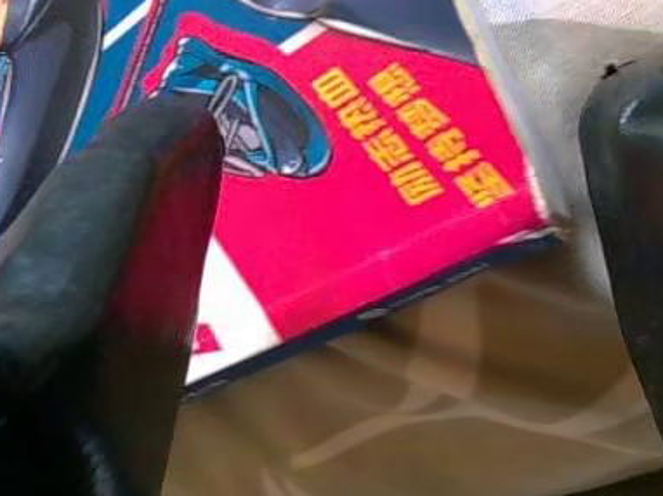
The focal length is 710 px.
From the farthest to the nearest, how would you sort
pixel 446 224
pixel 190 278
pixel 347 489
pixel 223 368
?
pixel 347 489 > pixel 223 368 > pixel 446 224 > pixel 190 278

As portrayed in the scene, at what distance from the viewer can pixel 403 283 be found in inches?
4.38

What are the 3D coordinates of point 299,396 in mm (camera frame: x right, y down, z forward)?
(-6, 30, 142)

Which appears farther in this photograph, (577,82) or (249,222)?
(249,222)

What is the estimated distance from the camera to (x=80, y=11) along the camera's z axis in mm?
150

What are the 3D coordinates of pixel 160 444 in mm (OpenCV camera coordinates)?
(-17, 20, 74)

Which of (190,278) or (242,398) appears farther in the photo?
(242,398)

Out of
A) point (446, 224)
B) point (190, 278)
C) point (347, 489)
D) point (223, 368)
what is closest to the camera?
point (190, 278)

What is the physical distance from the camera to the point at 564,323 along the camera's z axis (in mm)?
113

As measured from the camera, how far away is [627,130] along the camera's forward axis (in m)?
0.082

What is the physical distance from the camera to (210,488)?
0.548ft

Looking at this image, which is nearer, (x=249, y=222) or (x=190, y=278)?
(x=190, y=278)

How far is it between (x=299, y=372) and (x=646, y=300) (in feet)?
0.245

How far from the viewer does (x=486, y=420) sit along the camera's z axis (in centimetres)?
13.1

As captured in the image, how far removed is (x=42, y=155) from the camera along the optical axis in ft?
0.517

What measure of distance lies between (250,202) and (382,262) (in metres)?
0.028

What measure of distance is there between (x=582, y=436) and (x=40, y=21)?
0.144 m

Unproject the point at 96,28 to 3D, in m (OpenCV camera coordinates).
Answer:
(-0.049, -0.046, 0.148)

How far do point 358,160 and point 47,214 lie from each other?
6.0cm

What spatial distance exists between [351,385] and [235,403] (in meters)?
0.028

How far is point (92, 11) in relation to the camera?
14.8 centimetres

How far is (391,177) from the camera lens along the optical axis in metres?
0.111
